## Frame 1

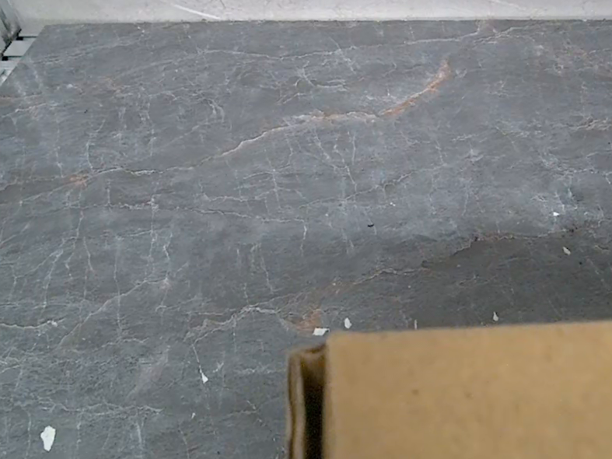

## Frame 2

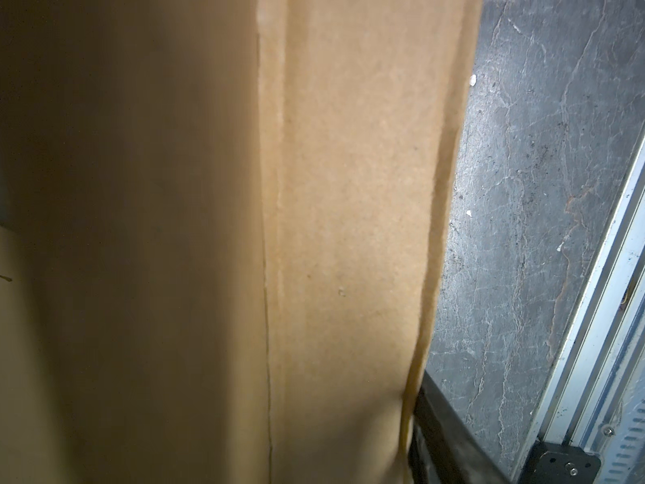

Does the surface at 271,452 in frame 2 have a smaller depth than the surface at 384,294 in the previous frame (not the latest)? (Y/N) Y
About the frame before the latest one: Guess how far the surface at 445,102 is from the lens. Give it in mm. 356 millimetres
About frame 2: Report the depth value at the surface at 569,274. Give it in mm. 235 millimetres
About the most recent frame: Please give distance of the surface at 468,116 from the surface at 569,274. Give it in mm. 168 millimetres
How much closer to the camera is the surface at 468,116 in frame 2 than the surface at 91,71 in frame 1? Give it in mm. 209 millimetres
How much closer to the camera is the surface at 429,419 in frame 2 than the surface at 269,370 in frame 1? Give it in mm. 184 millimetres
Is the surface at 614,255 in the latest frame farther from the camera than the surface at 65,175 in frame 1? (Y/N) N
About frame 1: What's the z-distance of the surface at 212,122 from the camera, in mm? 363 millimetres
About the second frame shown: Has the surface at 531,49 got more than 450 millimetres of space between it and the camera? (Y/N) N
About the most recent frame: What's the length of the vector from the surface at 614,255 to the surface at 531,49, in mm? 188 millimetres
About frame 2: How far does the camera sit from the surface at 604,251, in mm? 228 millimetres
